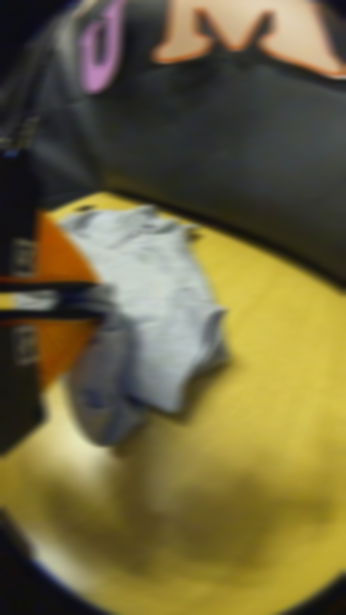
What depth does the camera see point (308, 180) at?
22.5 cm
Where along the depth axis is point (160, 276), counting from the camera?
25.3 cm
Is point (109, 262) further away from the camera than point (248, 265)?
No
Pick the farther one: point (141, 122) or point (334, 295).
Point (141, 122)
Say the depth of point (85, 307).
13.2 cm
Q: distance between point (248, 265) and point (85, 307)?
28.0 cm
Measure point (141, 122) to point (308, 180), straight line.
39.4 cm
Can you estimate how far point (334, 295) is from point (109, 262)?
39.4 cm
